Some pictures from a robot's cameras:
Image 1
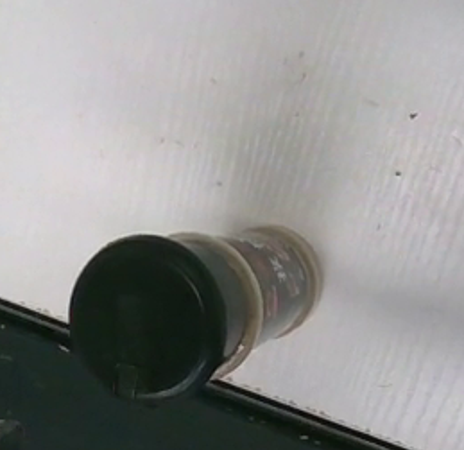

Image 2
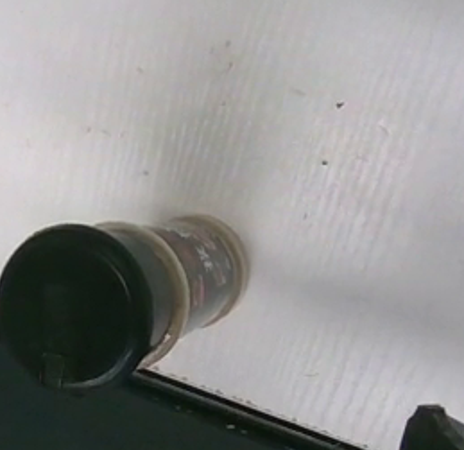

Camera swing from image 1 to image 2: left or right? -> right
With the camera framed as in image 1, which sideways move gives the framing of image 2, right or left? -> right
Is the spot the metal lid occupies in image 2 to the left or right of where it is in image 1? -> left
